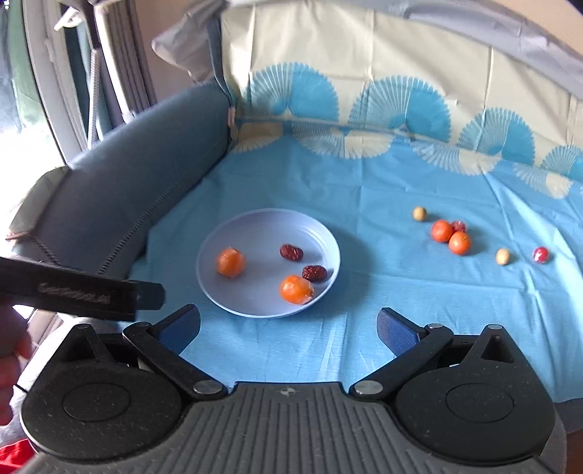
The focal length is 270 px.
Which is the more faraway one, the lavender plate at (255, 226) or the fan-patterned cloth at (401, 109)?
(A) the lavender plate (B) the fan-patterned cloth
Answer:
B
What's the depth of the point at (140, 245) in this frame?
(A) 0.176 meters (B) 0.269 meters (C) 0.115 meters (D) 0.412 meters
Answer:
D
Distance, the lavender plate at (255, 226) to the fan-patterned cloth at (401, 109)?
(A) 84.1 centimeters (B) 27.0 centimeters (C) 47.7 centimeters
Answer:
C
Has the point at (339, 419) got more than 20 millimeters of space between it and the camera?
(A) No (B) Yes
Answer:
B
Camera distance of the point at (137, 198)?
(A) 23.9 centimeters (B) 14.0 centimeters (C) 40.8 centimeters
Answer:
C
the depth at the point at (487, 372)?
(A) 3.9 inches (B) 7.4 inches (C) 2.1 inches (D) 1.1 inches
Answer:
C
